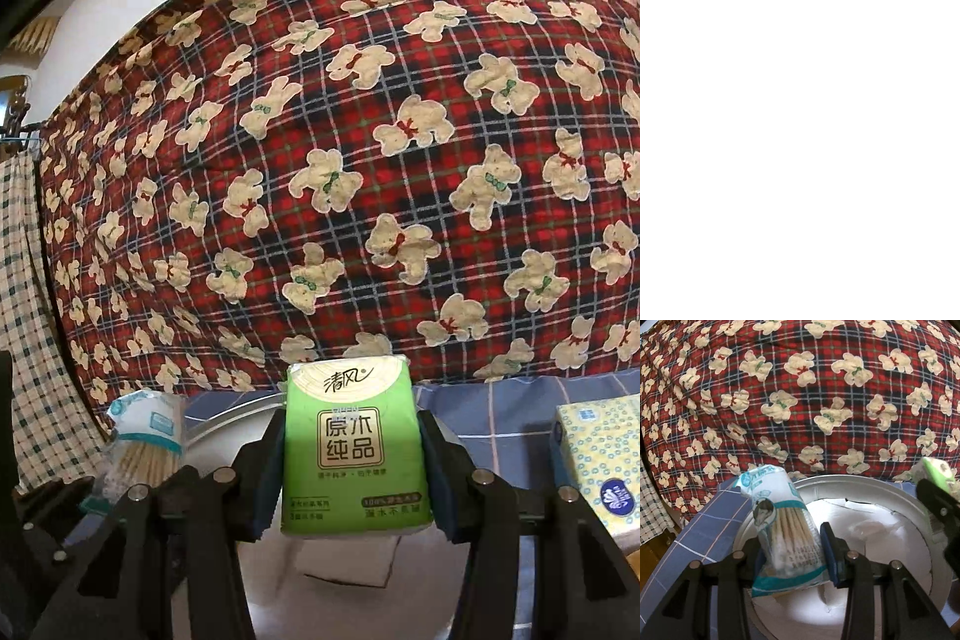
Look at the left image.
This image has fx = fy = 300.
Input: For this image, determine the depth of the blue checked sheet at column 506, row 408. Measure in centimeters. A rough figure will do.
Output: 26
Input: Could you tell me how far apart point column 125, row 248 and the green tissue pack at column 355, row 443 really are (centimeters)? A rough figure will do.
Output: 48
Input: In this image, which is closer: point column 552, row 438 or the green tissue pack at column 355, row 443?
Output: green tissue pack at column 355, row 443
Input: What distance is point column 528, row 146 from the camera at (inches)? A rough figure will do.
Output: 8
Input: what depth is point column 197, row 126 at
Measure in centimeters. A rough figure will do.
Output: 31
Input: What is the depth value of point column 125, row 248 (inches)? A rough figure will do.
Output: 16
